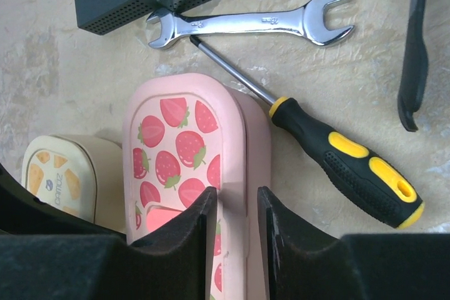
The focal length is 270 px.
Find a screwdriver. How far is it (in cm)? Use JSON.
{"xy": [369, 181], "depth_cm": 14.1}
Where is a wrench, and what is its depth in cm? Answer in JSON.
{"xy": [300, 22], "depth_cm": 17.7}
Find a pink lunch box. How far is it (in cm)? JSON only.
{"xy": [197, 130], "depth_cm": 15.9}
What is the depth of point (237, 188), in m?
0.150
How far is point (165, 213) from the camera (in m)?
0.176
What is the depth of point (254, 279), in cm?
16.2
